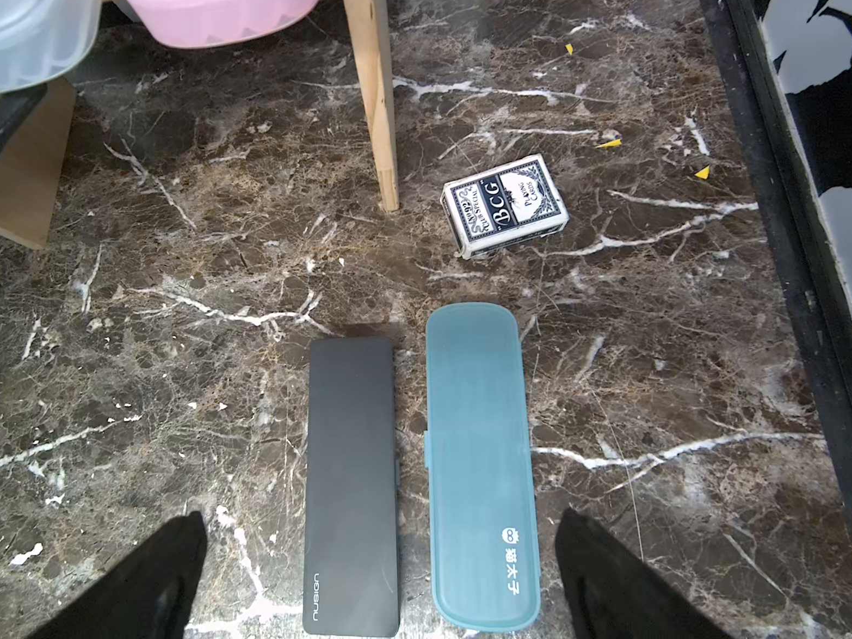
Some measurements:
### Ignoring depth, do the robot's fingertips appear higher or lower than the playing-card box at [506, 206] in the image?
Lower.

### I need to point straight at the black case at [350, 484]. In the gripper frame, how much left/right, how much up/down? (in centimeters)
2.0 cm to the left and 13.7 cm down.

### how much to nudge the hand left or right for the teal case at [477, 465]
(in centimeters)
7.5 cm to the right.

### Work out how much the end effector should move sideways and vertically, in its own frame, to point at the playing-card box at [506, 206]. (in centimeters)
11.1 cm to the right and 2.9 cm up.

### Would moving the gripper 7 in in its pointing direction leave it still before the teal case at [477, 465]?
No.

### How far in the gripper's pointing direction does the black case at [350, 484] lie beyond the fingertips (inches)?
5.2 in.

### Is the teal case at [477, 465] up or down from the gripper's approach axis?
Down.

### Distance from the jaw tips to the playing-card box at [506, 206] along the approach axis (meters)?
0.265 m.

